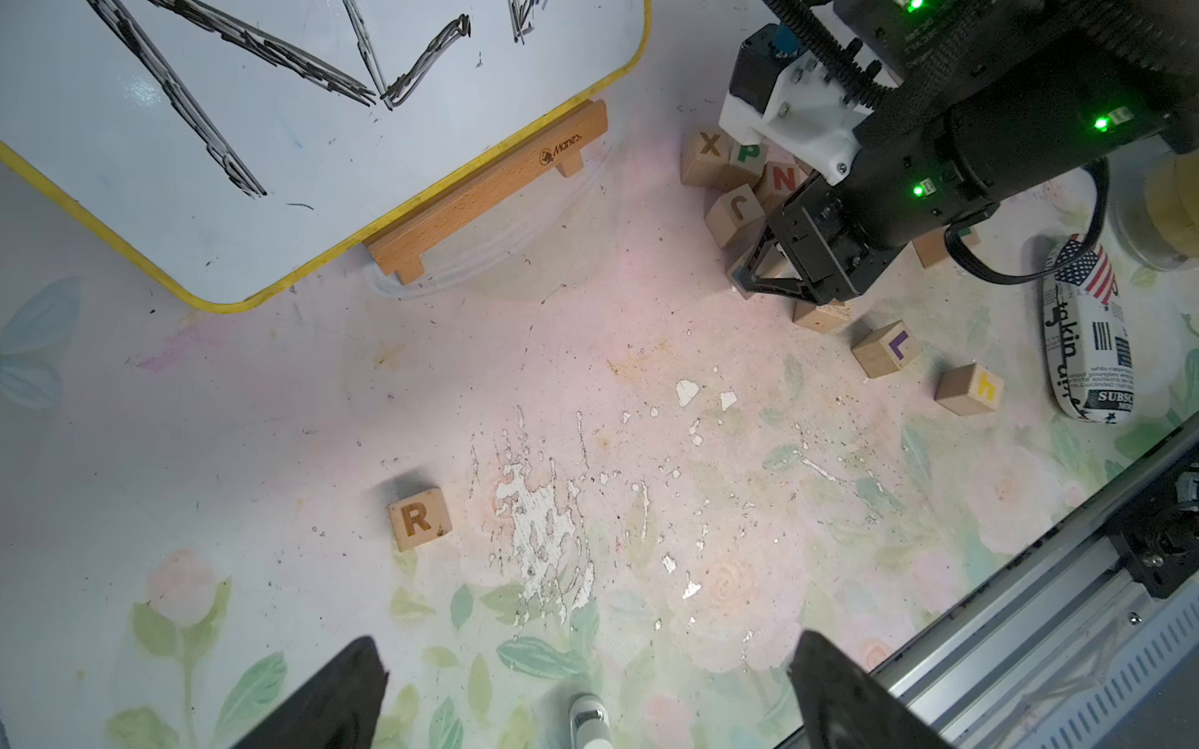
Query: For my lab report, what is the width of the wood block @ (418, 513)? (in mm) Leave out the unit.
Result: 35
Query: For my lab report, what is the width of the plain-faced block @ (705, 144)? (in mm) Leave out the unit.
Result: 38
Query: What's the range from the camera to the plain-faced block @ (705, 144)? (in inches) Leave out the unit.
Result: 13
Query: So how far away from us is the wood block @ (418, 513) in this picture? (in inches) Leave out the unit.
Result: 11
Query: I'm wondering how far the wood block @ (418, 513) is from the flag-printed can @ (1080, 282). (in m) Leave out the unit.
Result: 0.58
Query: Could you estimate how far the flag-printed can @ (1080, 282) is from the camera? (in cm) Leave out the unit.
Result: 37
